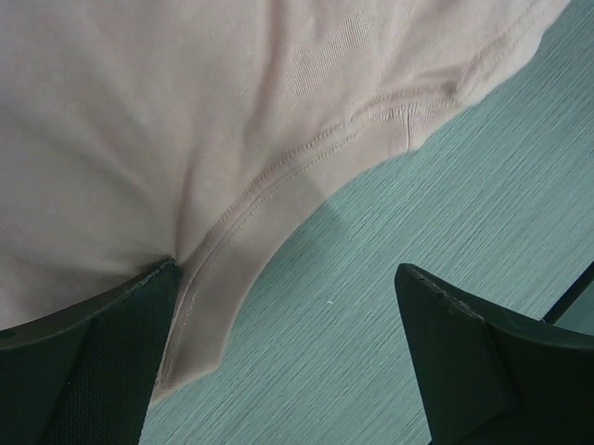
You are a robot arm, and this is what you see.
**Question:** Estimate the distance from the camera to the point at (95, 282). Measure in centimeters. Number only.
**Answer:** 13.4

**Question:** Of the two, the point at (54, 138) and the point at (347, 381), which one is farther back?
**Answer:** point at (347, 381)

**Question:** Give the 3D distance separating the point at (430, 349) and the point at (54, 138). Measure in centimeters. Number only.
**Answer:** 13.5

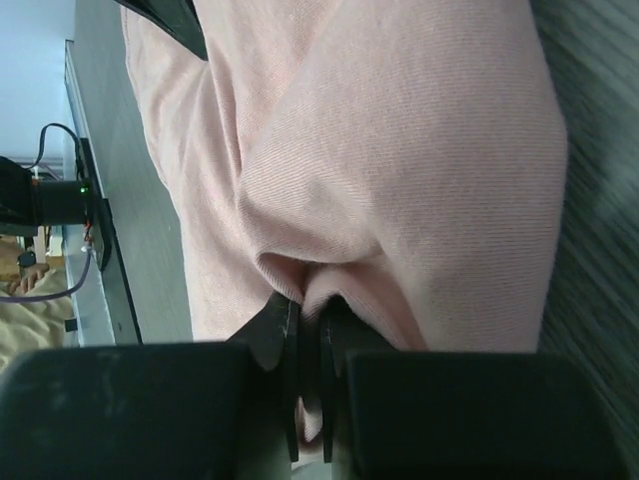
**Question:** Estimate the distance from the camera to the point at (318, 118). Measure in centimeters. Number only.
**Answer:** 8.4

**Question:** Of the two, the point at (538, 300) and the point at (247, 378), which one is farther back?
**Answer:** point at (538, 300)

**Question:** Give the 3D distance separating the point at (619, 37) and the point at (318, 118). Measure in centimeters. Number only.
**Answer:** 5.9

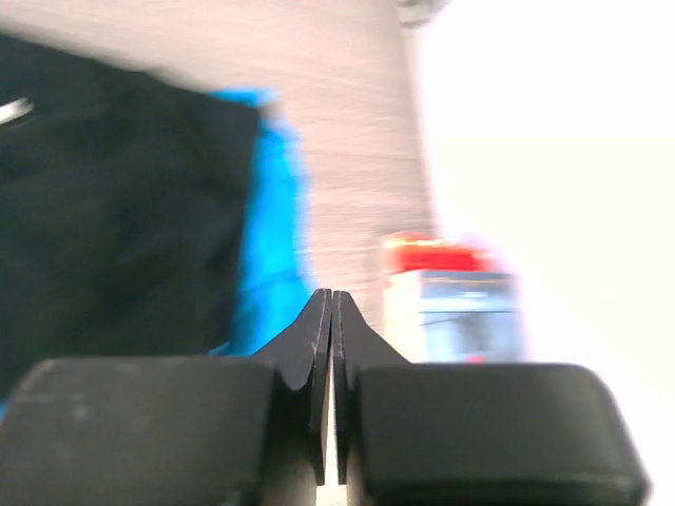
**Question:** Estimate the distance from the camera to the point at (559, 403). Measure in centimeters. Number only.
**Answer:** 3.3

**Question:** Of the two, the point at (42, 33) and the point at (446, 23), which one is farther back?
**Answer:** point at (446, 23)

**Question:** Give the 3D distance separating the point at (446, 23) and the point at (496, 312). Measure in centimeters. Number only.
**Answer:** 35.2

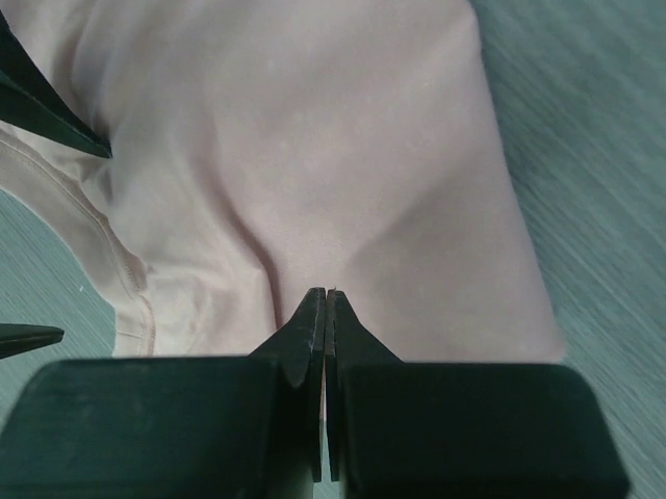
**Question:** Estimate the distance from the camera to the point at (470, 58). Measure in centimeters. Number only.
**Answer:** 14.8

**Question:** Of the two, the point at (324, 33) and the point at (235, 337), which one is farther back?
**Answer:** point at (235, 337)

**Question:** Give the 3D distance separating the point at (324, 33) and the point at (404, 85). Measure in centimeters. Number only.
**Answer:** 3.7

